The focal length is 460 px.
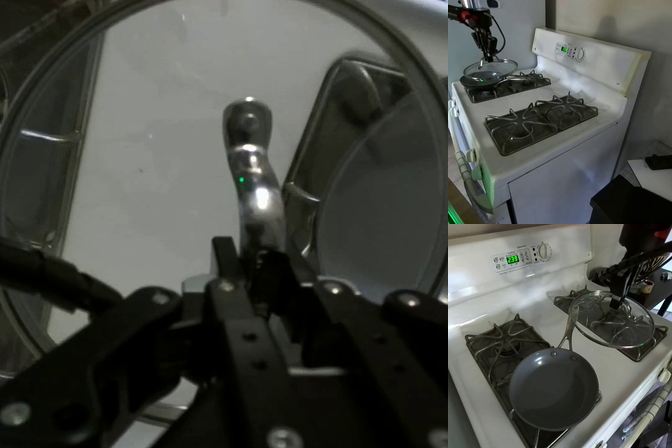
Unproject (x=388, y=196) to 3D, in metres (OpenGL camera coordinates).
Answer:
(0.114, 0.019, -0.334)

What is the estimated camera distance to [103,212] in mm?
376

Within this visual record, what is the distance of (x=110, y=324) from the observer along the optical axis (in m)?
0.107

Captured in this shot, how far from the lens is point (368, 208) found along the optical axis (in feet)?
1.099

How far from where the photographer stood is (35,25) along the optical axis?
0.996ft

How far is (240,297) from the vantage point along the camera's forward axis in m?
0.126

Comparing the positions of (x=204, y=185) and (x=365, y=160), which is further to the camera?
(x=204, y=185)

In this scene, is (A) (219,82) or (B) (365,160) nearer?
(B) (365,160)

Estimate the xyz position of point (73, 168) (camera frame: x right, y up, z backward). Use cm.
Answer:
(-12.1, 4.4, -35.5)

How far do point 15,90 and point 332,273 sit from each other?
10.57 inches

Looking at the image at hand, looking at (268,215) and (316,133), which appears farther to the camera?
(316,133)

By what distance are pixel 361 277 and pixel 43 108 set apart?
0.274 meters

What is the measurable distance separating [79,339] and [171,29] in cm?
28.1

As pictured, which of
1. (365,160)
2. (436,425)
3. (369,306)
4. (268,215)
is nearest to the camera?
(436,425)

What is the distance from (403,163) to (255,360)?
0.877 feet

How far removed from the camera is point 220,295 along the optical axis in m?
0.126

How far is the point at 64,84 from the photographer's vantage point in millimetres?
332

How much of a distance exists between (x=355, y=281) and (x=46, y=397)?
30.5 centimetres

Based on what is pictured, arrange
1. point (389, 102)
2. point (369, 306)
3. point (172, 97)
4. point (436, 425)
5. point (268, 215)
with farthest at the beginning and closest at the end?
point (389, 102), point (172, 97), point (268, 215), point (369, 306), point (436, 425)

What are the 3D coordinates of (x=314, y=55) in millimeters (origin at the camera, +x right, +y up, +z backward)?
(67, 127, -352)

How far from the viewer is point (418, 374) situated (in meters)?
0.092

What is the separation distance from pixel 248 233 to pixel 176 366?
59 mm

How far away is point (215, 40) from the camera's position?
1.099ft
